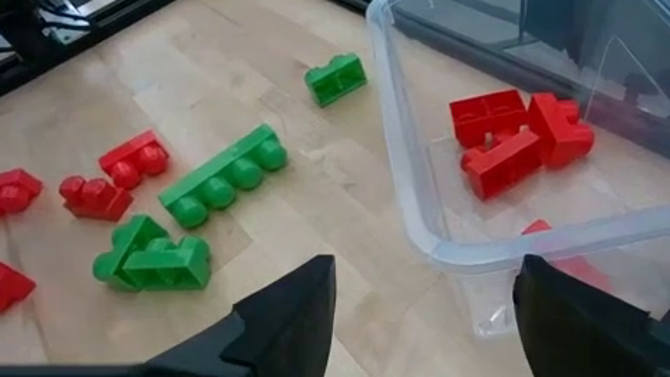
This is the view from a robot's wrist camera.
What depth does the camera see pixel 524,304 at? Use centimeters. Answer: 10cm
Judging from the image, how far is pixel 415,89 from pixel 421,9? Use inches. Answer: 6in
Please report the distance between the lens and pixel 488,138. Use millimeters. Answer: 397mm
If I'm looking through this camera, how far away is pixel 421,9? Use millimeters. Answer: 359mm
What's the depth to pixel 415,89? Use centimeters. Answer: 50cm
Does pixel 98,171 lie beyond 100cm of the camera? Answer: nope
